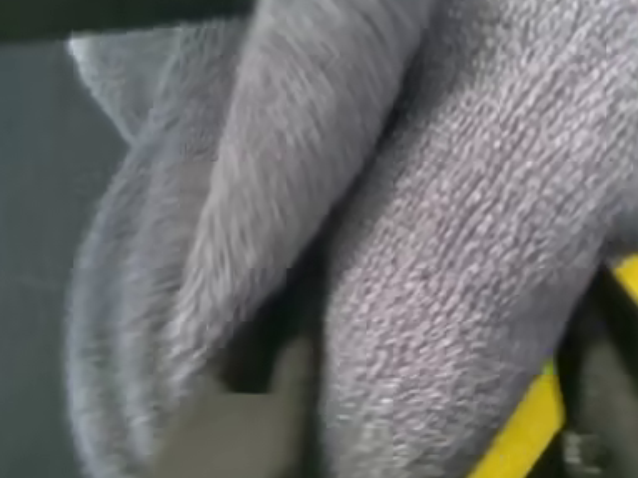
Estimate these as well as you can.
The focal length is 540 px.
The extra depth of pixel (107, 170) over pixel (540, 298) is 230 mm.
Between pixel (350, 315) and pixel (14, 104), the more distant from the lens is pixel (14, 104).
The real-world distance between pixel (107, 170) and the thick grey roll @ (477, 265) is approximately 266 mm.
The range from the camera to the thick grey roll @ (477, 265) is 74 mm.
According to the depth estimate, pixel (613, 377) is 78 mm from the camera.
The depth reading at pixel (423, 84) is 82 mm.
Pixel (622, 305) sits 87 mm from the camera.
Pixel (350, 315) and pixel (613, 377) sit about 42 mm from each other.
